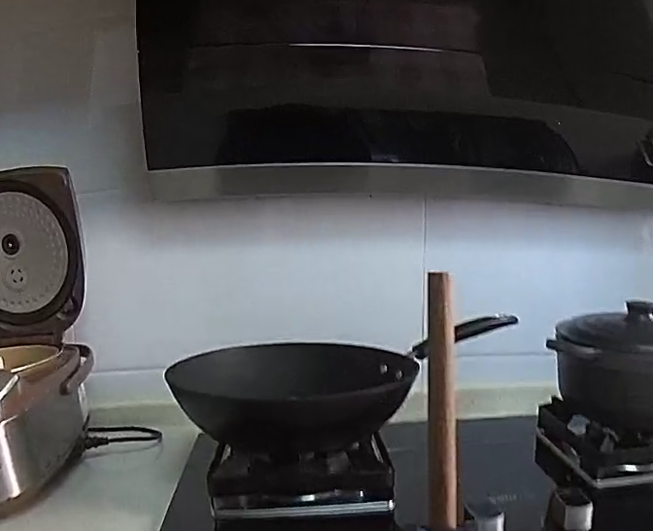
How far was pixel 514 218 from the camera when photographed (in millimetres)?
1016

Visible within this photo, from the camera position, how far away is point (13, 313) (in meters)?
0.898

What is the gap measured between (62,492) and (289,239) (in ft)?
1.733

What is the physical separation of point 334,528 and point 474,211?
609 mm

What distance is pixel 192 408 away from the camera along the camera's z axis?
25.34 inches

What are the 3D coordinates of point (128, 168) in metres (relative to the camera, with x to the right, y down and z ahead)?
(-0.336, -0.173, 0.976)

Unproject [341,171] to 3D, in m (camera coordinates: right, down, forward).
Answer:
(0.019, -0.139, 0.887)

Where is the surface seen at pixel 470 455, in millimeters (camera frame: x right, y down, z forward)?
(199, 263, 787)

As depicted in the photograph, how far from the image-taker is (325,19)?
75.7 centimetres

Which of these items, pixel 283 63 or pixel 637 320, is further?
pixel 283 63

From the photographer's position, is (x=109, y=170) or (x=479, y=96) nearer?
(x=479, y=96)

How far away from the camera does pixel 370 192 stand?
0.911 m

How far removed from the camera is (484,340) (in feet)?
3.375

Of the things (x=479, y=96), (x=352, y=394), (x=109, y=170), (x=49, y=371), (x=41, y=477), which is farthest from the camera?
(x=109, y=170)

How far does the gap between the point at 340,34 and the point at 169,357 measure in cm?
58.4

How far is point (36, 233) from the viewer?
863mm

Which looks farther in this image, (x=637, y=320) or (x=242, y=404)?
(x=637, y=320)

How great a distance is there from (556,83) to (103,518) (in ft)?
2.752

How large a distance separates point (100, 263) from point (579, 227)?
84.3 centimetres

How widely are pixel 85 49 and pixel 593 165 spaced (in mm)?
877

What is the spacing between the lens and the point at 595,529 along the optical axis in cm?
55.4

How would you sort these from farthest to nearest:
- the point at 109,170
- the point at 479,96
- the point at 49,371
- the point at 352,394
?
the point at 109,170 → the point at 479,96 → the point at 49,371 → the point at 352,394

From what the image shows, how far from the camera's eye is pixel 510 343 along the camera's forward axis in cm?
103.1
